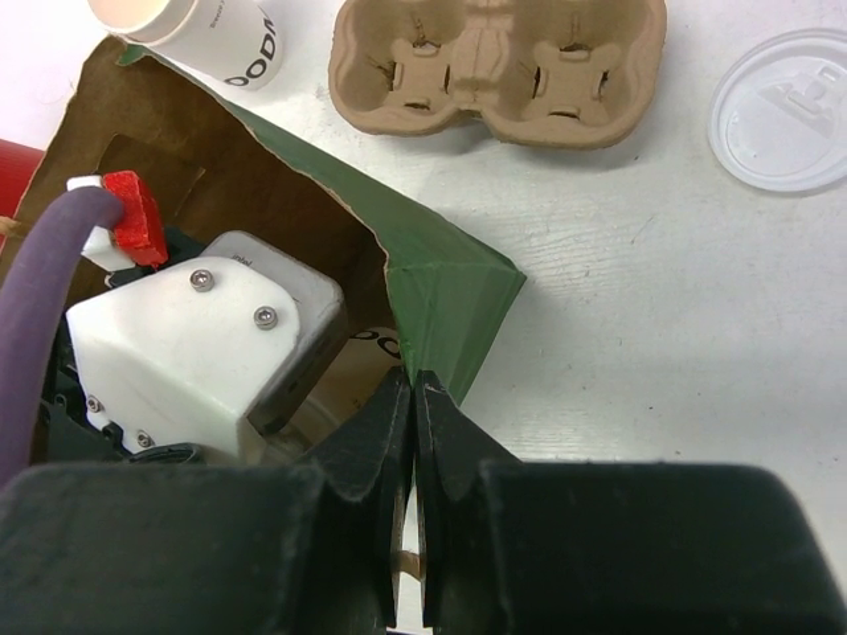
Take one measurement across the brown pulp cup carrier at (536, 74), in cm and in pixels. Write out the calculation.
True size ≈ 21.1 cm
Endpoints: (330, 74), (657, 74)
Size in the image = 657 - 330 = 327 px
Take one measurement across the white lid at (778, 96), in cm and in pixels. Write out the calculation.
True size ≈ 9.2 cm
Endpoints: (778, 39), (778, 191)
Size in the image = 191 - 39 = 152 px
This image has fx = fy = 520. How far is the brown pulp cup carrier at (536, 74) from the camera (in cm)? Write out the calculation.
Depth = focal length * true size / size in the image = 520 * 21.1 / 327 = 33.6 cm
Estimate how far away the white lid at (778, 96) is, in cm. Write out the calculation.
Depth = focal length * true size / size in the image = 520 * 9.2 / 152 = 31.5 cm
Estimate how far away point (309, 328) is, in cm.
13.2
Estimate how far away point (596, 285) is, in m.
0.36
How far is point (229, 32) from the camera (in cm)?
37.6
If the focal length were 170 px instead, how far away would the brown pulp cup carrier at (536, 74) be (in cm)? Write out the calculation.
Depth = focal length * true size / size in the image = 170 * 21.1 / 327 = 11.0 cm
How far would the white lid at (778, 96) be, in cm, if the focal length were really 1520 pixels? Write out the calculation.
Depth = focal length * true size / size in the image = 1520 * 9.2 / 152 = 92.0 cm
